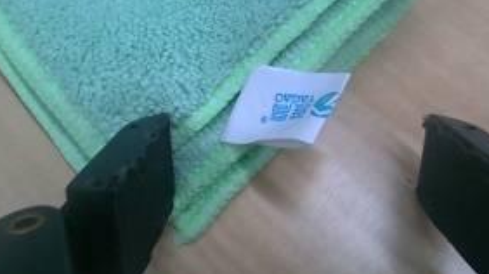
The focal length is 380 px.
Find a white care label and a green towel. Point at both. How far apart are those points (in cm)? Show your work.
White care label: at (286, 101), depth ≈ 8.2 cm
Green towel: at (130, 7), depth ≈ 10.0 cm
Difference across the image ≈ 4.8 cm
Depth difference = 10.0 − 8.2 = 1.8 cm
Distance = √(difference across the image² + depth difference²) = √(4.8² + 1.8²) = 5.1 cm
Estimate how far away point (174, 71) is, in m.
0.092
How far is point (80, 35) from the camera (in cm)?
10.0
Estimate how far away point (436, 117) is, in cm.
8.6
